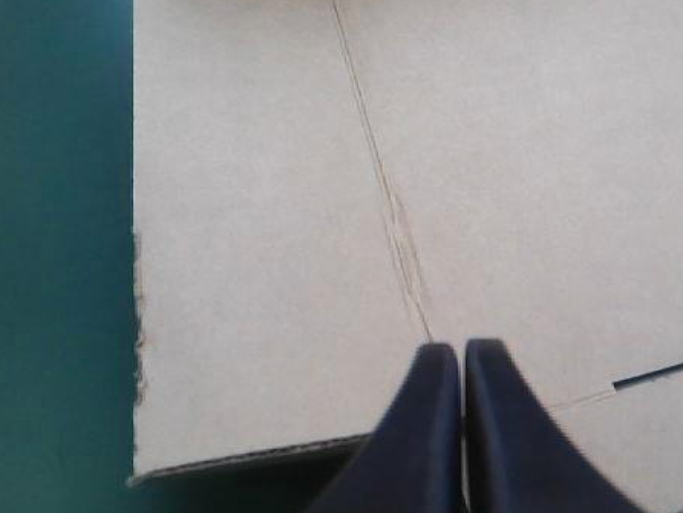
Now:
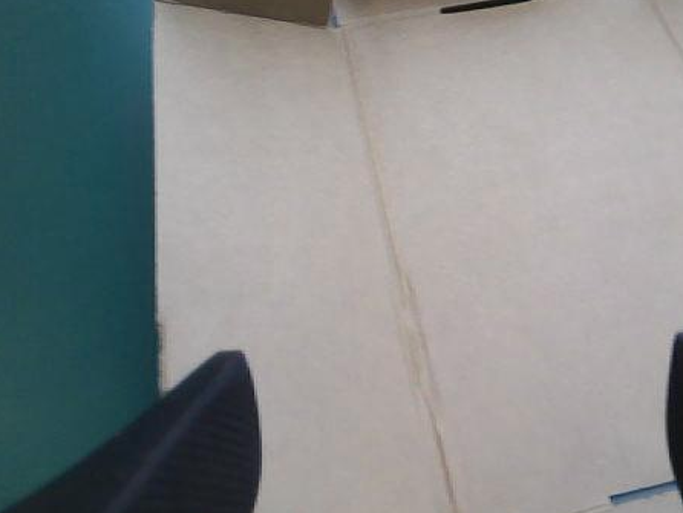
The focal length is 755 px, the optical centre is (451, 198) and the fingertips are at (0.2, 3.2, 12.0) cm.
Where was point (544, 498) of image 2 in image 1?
[543, 388]
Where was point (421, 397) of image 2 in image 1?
[412, 301]
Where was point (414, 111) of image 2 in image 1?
[401, 42]
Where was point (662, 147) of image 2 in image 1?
[657, 57]
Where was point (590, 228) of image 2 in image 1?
[585, 136]
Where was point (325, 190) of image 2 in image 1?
[310, 116]
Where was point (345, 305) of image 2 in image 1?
[331, 219]
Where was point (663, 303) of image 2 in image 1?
[663, 199]
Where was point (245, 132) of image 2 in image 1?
[227, 64]
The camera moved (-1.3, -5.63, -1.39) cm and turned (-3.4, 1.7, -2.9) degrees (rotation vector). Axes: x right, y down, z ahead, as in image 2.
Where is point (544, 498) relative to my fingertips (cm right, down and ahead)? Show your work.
In image 1: (543, 388)
Lens distortion: small
With the camera's turn undone = (543, 388) rotated by (3.4, -1.7, 2.9) degrees = (511, 344)
Disparity in y = 344 - 498 = -154 px
Pixels from centre = 344 - 198 = 146 px
Depth = (focal length * move down - pixels from centre * move ahead) / disparity = (755 * (-5.63) - 146 * (-1.39)) / (-154) = (-4250.65 - (-202.94)) / (-154) = -4047.71 / (-154) = 26.3 cm
Right of the camera = (x - centre x) * depth / focal length = (544 - 451) * 26.3 / 755 = 3.2 cm
Down from the camera = (y - centre y) * depth / focal length = (498 - 198) * 26.3 / 755 = 10.5 cm
Offset = (right, down, depth) - fingertips = (3.2, 10.5, 26.3) - (0.2, 3.2, 12.0) = (3.0, 7.3, 14.3) cm
Is that point where the fingertips would close? no
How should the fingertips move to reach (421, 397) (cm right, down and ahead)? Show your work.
In image 1: (412, 301)
Lens distortion: small
With the camera's turn undone = (412, 301) rotated by (3.4, -1.7, 2.9) degrees = (386, 253)
Disparity in y = 253 - 397 = -144 px
Pixels from centre = 253 - 198 = 55 px
Depth = (focal length * move down - pixels from centre * move ahead) / disparity = (755 * (-5.63) - 55 * (-1.39)) / (-144) = (-4250.65 - (-76.45)) / (-144) = -4174.2 / (-144) = 29.0 cm
Right of the camera = (x - centre x) * depth / focal length = (421 - 451) * 29.0 / 755 = -1.2 cm
Down from the camera = (y - centre y) * depth / focal length = (397 - 198) * 29.0 / 755 = 7.6 cm
Offset = (right, down, depth) - fingertips = (-1.2, 7.6, 29.0) - (0.2, 3.2, 12.0) = (-1.4, 4.4, 17.0) cm
Is that point where the fingertips would close? no
